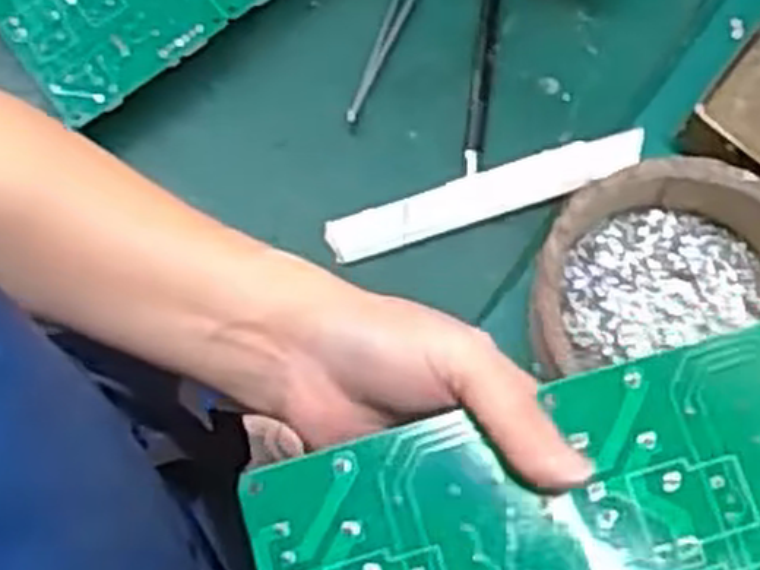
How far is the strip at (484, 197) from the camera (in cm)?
53.2
